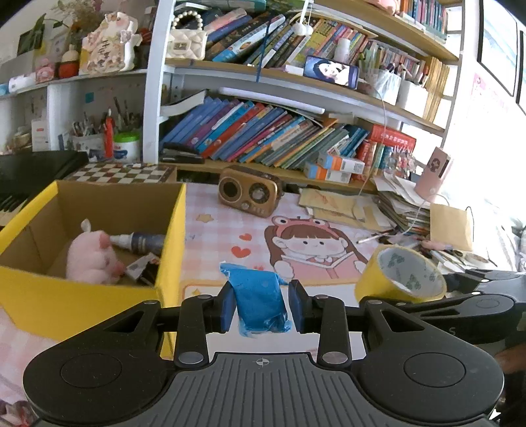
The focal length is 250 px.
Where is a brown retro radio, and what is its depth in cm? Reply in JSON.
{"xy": [250, 195], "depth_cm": 52.1}
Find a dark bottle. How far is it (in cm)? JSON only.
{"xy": [145, 243], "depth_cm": 34.8}
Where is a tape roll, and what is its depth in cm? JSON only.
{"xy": [399, 274], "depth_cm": 24.7}
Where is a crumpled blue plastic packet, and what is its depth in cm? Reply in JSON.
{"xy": [260, 297], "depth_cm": 12.8}
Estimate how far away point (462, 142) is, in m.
0.62
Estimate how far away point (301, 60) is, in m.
0.57
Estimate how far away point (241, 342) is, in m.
0.27
